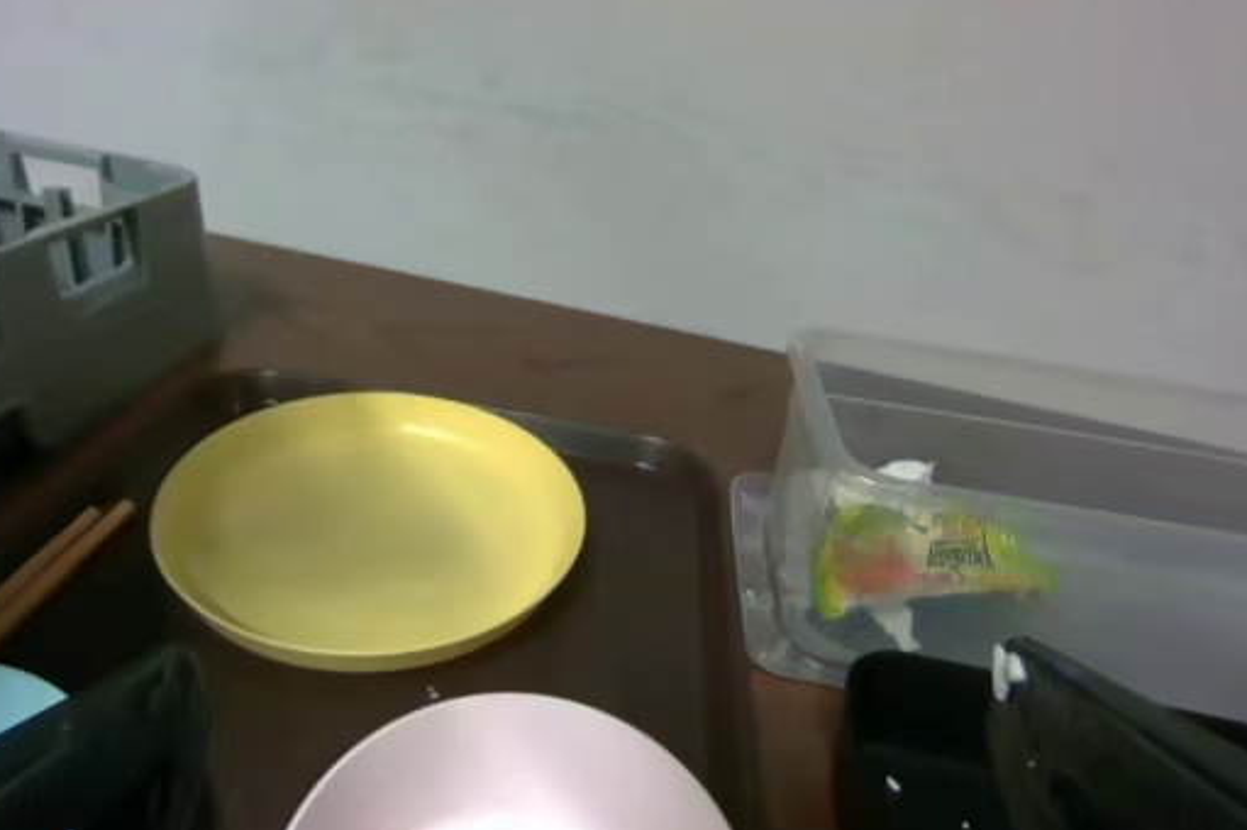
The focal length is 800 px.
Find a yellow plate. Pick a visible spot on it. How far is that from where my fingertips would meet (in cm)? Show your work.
Where the fingertips would meet: pixel (581, 714), depth ≈ 9.5 cm
Yellow plate: pixel (372, 513), depth ≈ 37.2 cm
Ahead = object depth - fingertip depth = 37.2 - 9.5 = 27.7 cm
Right of the fingertips ≈ -9.9 cm
Down from the fingertips ≈ 0.8 cm
Total distance = √(ahead² + right² + down²) = √(27.7² + (-9.9)² + 0.8²) = 29.4 cm
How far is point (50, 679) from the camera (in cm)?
27.3
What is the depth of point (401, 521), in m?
0.369
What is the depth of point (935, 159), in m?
0.525
